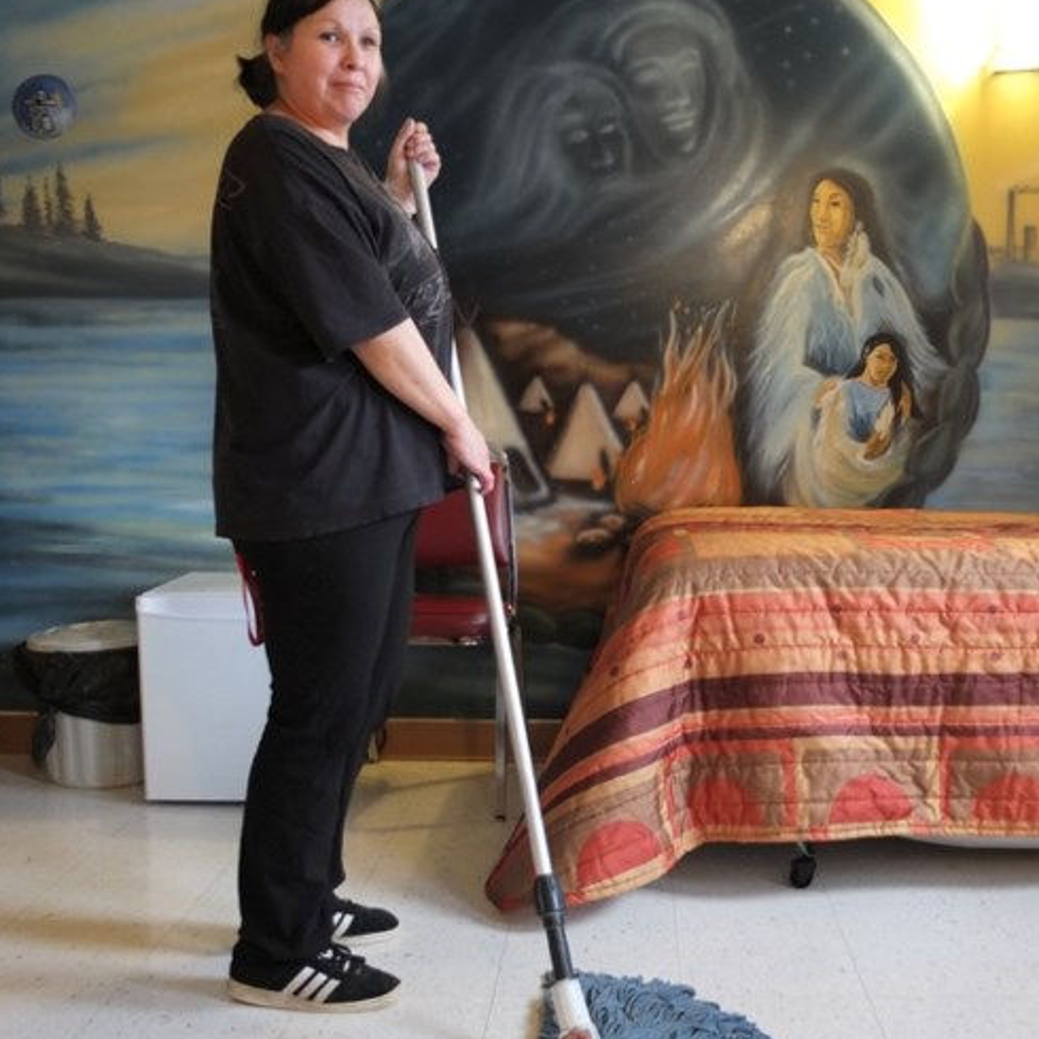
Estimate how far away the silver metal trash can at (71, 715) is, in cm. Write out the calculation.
Opposite edges: (79, 622), (79, 789)
Actual span ≈ 35.7 cm
Apparent span = 789 − 622 = 167 px
Focal length ≈ 1380 px
Depth = focal length × actual span ÷ apparent span = 1380 × 35.7 ÷ 167 = 295.0 cm
